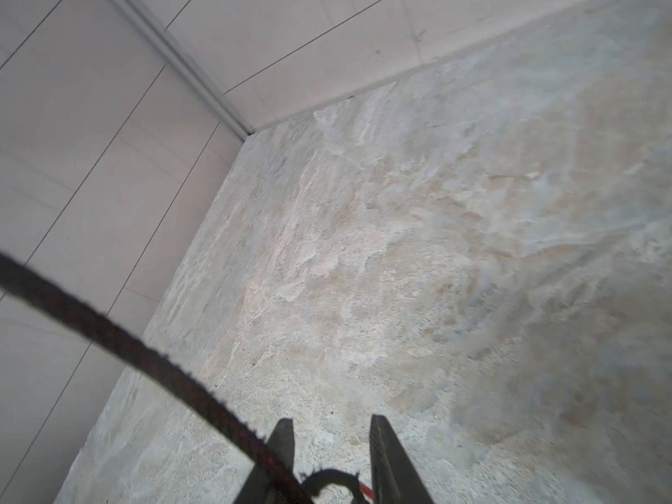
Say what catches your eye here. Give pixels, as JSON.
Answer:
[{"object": "braided black-and-red cable", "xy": [74, 315]}]

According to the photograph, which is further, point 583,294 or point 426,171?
point 426,171

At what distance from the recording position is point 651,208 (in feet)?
0.570

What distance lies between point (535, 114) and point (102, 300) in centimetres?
63.5

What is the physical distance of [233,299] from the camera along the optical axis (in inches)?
14.38

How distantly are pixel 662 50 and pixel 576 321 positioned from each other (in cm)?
20.3

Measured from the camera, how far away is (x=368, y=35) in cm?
40.0

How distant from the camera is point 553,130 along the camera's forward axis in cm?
23.3

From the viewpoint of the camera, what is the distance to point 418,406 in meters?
0.188

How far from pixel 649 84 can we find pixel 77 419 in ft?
2.563

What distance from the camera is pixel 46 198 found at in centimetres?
42.4

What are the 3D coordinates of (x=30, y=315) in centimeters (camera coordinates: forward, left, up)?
(40.7, 45.5, -8.8)

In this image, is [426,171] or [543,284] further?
[426,171]

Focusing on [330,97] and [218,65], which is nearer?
[330,97]

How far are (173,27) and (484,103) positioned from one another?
52.2 centimetres

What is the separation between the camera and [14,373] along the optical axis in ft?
1.290

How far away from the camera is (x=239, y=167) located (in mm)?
556

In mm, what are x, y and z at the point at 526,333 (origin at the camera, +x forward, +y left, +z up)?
(176, -118, -48)
